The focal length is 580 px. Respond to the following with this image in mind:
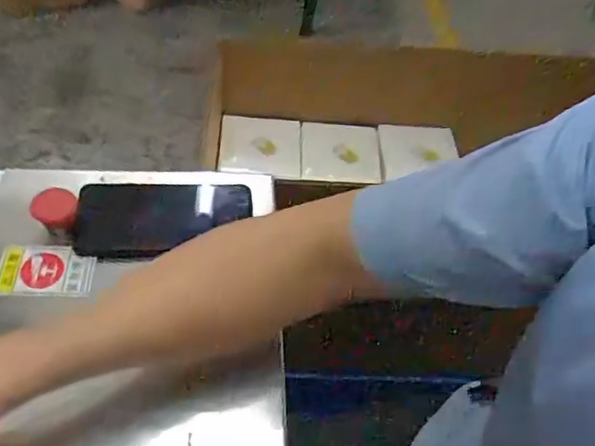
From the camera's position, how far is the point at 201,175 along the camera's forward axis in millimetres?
561

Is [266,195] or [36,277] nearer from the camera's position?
[36,277]

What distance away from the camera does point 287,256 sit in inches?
15.03

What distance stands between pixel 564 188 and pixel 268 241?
0.18 metres

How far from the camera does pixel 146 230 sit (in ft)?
1.74

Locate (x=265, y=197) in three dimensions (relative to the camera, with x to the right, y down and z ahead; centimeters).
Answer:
(-3.3, -2.6, 58.9)

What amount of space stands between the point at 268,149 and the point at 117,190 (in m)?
0.34

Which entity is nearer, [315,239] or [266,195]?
[315,239]

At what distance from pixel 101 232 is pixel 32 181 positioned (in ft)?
0.28

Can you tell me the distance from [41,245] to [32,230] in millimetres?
19

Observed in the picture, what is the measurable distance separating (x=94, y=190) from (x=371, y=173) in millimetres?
457

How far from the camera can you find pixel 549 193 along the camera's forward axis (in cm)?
30.9

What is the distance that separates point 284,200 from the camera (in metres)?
0.60

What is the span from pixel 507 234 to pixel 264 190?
30.8 cm

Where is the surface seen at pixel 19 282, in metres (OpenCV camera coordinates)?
(-0.233, 0.050, 0.474)

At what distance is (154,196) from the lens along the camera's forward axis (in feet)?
1.79

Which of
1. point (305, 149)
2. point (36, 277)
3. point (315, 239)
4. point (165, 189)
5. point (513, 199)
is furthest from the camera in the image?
point (305, 149)

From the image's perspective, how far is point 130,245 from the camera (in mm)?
522

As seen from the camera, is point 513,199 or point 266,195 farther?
point 266,195

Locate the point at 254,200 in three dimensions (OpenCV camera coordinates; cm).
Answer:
(-4.4, -2.3, 58.8)

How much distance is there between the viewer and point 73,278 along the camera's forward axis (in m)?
0.48

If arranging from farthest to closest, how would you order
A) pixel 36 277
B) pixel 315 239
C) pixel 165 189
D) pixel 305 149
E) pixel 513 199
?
pixel 305 149
pixel 165 189
pixel 36 277
pixel 315 239
pixel 513 199

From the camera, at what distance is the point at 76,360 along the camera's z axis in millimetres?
343
